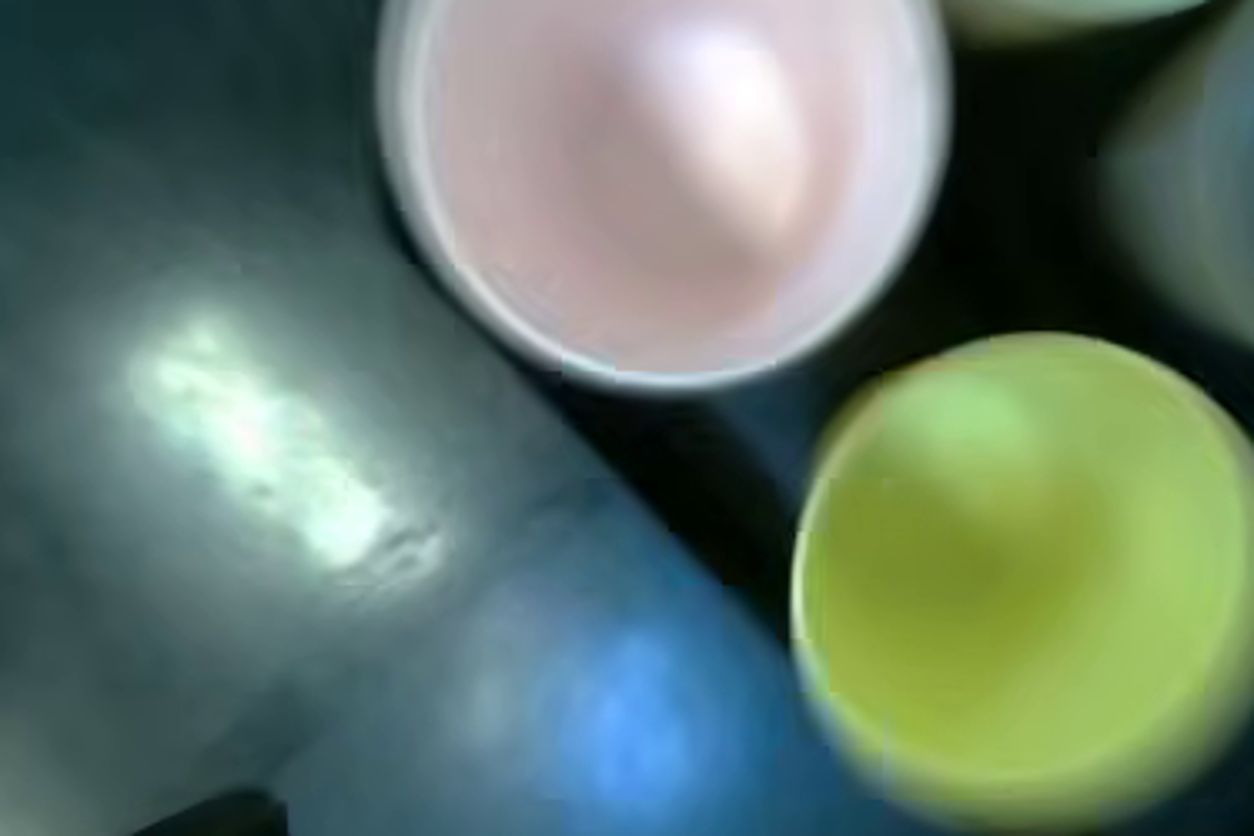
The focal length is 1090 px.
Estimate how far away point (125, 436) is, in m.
0.248
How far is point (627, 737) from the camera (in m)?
0.274
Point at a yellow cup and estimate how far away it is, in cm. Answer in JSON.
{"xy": [988, 697], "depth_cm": 19.1}
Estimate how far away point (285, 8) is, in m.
0.232
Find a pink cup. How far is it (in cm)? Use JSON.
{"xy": [667, 98], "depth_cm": 22.8}
